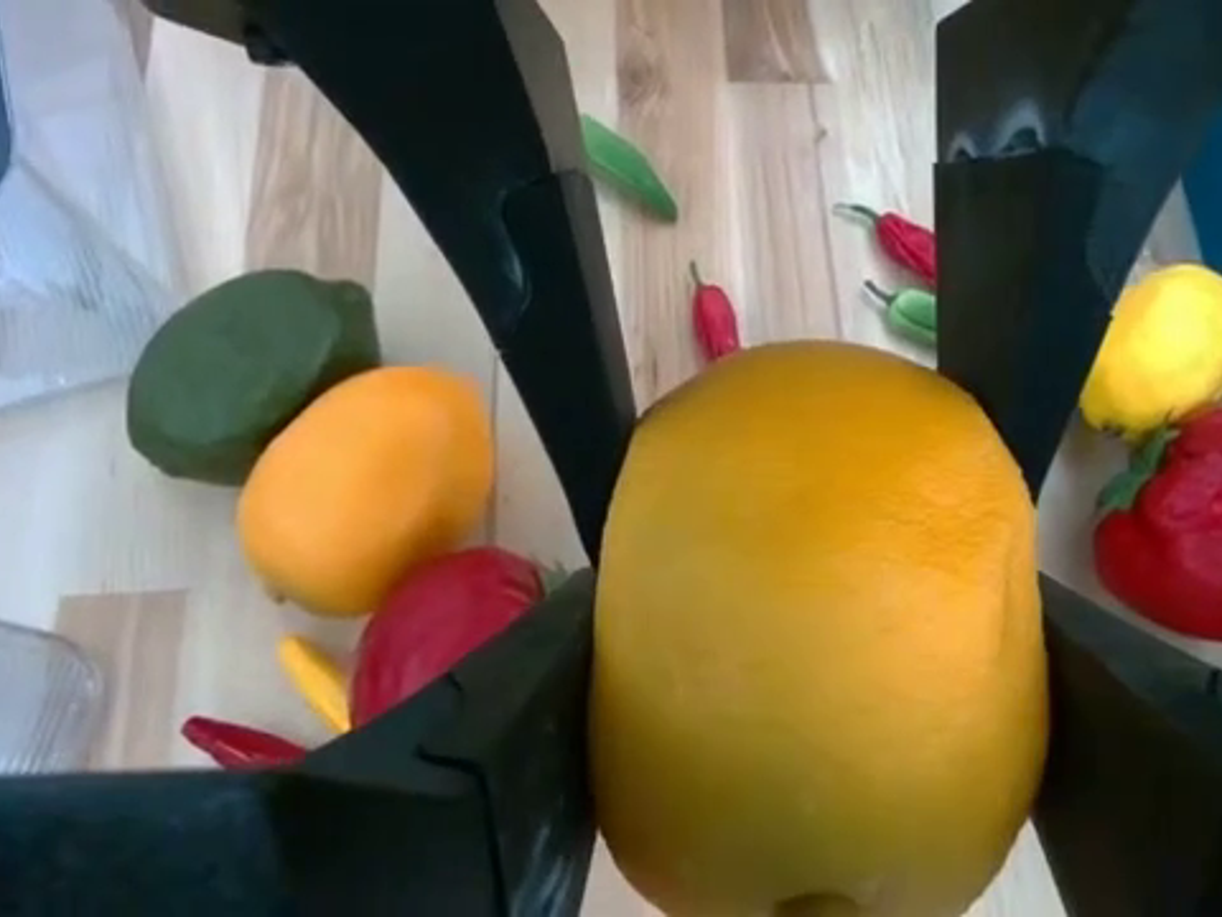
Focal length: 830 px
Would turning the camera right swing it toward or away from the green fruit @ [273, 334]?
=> away from
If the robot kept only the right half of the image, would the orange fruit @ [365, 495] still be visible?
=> no
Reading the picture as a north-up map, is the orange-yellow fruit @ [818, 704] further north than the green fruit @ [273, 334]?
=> no
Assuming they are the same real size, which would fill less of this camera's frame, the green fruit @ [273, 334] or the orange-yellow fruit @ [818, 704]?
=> the green fruit
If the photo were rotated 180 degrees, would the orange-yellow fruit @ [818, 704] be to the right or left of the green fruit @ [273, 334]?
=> left
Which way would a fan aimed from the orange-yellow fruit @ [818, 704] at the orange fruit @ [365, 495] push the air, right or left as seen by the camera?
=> left
